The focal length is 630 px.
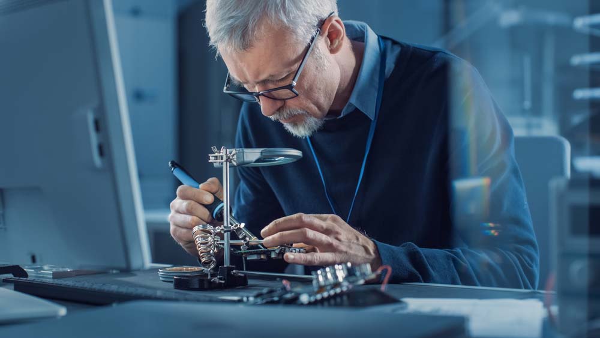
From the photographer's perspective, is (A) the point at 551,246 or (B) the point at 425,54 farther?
(B) the point at 425,54

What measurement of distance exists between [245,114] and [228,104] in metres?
2.61

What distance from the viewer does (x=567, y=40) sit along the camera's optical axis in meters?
3.04

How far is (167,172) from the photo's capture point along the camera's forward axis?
4.38 metres

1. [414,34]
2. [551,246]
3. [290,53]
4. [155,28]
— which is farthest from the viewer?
[155,28]

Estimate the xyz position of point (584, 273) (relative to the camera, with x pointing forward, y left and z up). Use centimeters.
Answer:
(56, -25, -9)

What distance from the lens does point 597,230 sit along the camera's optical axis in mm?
553

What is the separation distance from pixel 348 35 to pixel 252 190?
1.59 ft

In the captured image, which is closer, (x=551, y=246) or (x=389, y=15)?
(x=551, y=246)

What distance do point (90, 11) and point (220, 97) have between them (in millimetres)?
3413

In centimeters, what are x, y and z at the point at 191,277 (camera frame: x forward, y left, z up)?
(92, 16, -16)

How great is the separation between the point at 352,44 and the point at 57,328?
3.91 ft

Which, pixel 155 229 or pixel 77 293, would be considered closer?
pixel 77 293

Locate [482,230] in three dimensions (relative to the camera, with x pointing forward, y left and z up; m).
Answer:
(1.34, -0.39, -0.13)

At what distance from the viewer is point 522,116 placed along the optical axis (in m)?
3.14

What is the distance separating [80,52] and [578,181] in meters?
0.70

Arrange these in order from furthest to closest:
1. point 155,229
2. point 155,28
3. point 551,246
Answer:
point 155,28
point 155,229
point 551,246

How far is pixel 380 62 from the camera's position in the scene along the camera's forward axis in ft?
5.08

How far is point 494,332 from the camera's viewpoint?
0.65 m

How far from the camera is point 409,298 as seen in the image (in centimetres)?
85

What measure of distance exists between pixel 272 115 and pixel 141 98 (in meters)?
3.10

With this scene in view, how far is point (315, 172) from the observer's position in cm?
157

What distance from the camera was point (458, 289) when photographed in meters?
0.94
